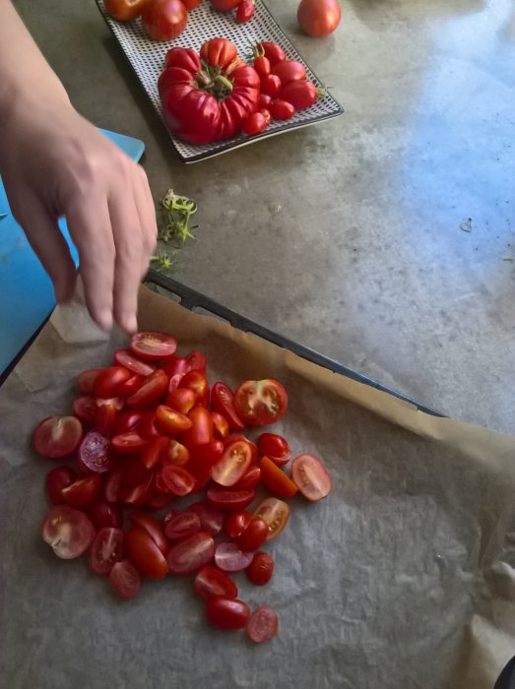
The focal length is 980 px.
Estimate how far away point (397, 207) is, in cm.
73.0
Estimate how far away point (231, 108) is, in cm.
71.7
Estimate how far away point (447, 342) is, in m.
0.660
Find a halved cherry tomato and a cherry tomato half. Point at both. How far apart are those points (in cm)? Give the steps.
Halved cherry tomato: at (145, 553), depth ≈ 53.1 cm
Cherry tomato half: at (67, 532), depth ≈ 54.3 cm
Difference across the image ≈ 4.6 cm
Depth difference = 54.3 - 53.1 = 1.2 cm
Distance = √(difference across the image² + depth difference²) = √(4.6² + 1.2²) = 4.8 cm
